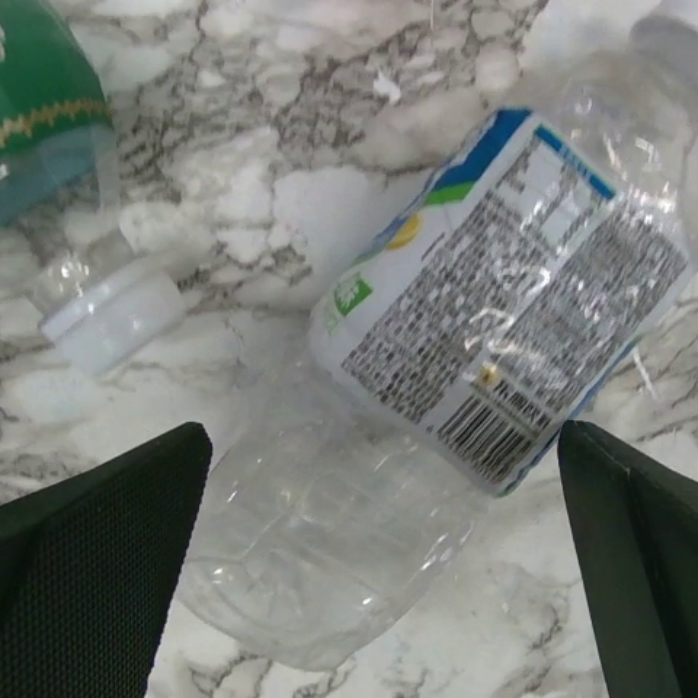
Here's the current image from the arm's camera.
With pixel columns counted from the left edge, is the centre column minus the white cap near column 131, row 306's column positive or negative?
positive

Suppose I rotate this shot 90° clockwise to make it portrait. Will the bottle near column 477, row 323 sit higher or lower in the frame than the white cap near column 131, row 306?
lower

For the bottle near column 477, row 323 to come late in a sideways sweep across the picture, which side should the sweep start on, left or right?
left

